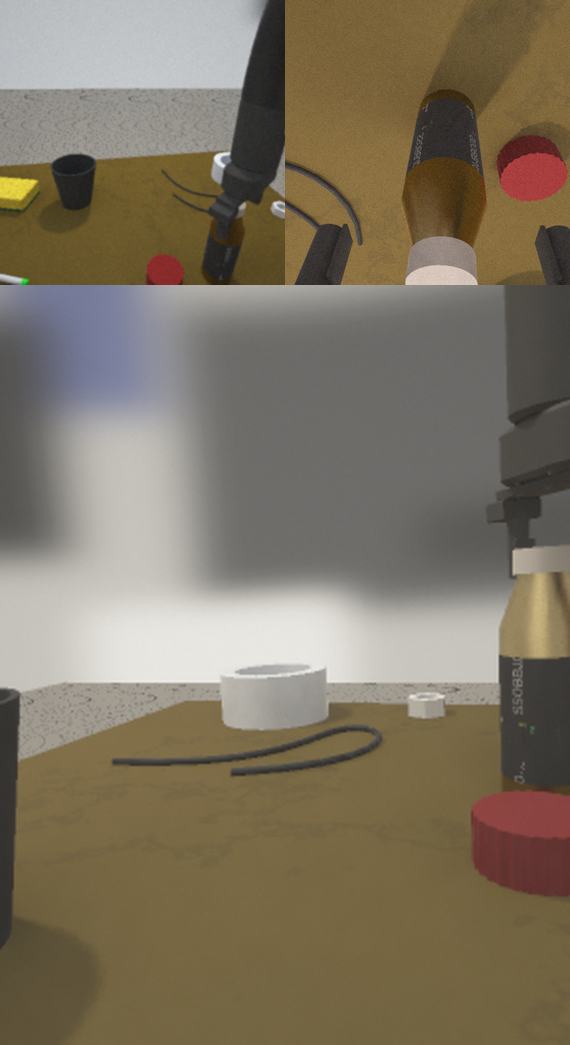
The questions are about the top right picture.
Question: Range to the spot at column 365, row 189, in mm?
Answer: 287 mm or so.

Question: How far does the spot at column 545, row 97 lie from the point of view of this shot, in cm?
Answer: 21.4 cm or so.

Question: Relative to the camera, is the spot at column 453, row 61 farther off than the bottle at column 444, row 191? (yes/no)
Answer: yes

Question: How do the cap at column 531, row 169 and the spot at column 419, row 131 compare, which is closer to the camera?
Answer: The closer one is the spot at column 419, row 131.

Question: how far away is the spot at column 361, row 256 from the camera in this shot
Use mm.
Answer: Maybe 357 mm.

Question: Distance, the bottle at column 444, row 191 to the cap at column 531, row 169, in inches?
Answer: Around 4.7 in.

